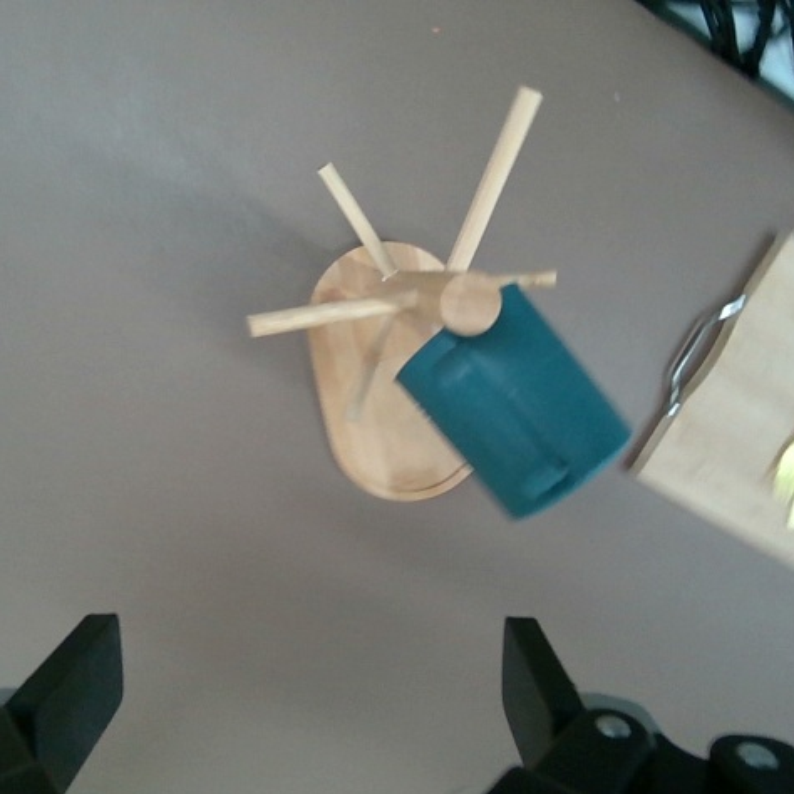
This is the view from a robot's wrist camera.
1. To put a marker next to the cup at (513, 404) on the side farthest from the mug tree at (379, 302), should it go on the left or right of the cup at (513, 404) in the photo?
Right.
2. A bar sliding in from the left side of the image would reach which one last, the cup at (513, 404) or the mug tree at (379, 302)?
The cup.
